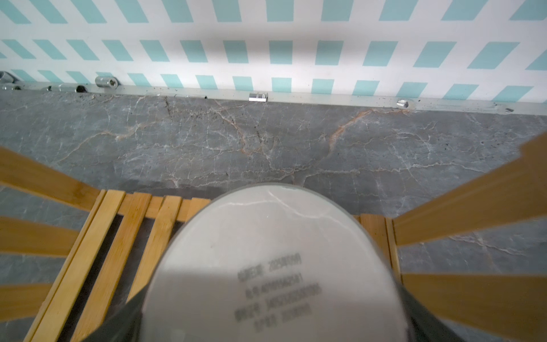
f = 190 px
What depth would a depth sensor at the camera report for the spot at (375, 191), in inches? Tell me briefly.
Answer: Roughly 7.8 inches from the viewpoint.
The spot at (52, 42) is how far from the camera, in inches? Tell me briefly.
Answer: Its depth is about 11.3 inches.
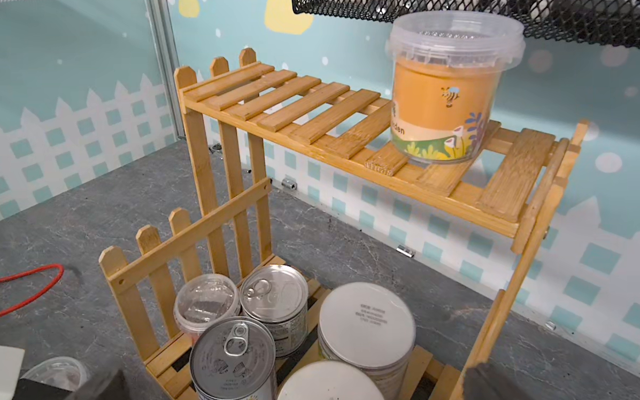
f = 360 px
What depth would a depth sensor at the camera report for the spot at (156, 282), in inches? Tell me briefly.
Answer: Roughly 14.4 inches from the viewpoint.
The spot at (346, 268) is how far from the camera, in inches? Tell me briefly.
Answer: Its depth is about 21.4 inches.
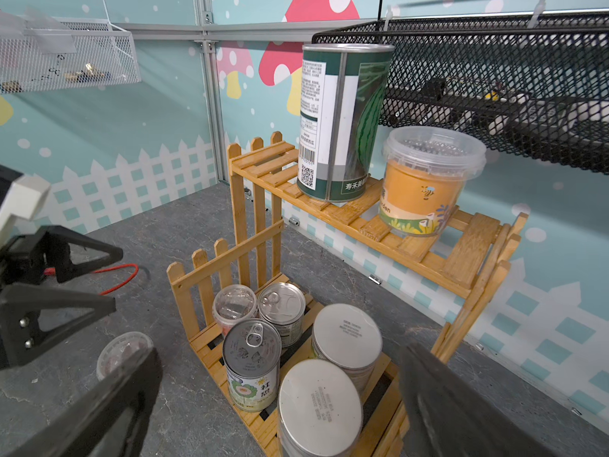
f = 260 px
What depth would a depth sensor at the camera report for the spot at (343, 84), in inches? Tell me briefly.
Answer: Roughly 7.9 inches from the viewpoint.
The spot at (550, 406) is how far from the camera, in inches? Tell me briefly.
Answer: Its depth is about 16.5 inches.
